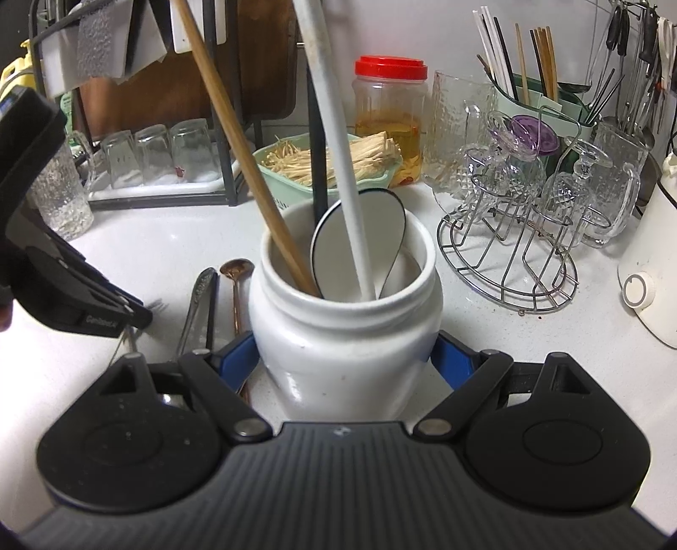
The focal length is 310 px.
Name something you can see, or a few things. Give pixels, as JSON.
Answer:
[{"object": "yellow bottle", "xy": [25, 62]}]

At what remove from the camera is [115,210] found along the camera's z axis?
0.360m

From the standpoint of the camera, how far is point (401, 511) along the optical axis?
3.6 cm

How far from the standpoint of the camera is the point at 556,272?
0.285 m

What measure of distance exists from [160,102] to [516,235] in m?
0.505

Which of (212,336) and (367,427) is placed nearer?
(367,427)

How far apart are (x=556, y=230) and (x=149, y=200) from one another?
0.516m

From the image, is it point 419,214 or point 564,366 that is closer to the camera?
point 564,366

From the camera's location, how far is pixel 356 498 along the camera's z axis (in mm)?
39

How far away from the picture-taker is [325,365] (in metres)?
0.090

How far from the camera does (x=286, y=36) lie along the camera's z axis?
316mm

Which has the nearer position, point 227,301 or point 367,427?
point 367,427

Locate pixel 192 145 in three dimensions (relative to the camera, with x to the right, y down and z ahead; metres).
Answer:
(-0.198, -0.152, 0.360)

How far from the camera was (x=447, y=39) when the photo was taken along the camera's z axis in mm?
348

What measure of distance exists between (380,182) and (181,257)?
0.213 meters

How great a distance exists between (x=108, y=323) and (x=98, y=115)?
43.3 cm

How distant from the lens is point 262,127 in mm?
452

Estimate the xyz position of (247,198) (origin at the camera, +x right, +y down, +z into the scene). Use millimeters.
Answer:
(-119, -77, 375)
